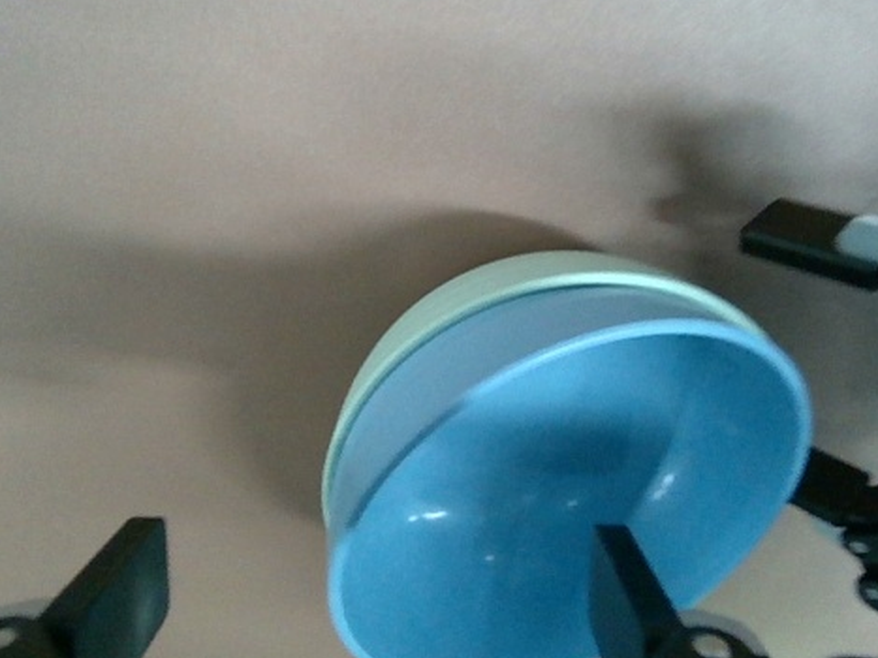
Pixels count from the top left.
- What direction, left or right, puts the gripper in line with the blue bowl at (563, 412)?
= right
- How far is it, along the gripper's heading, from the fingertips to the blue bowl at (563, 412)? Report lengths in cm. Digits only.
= 7.2
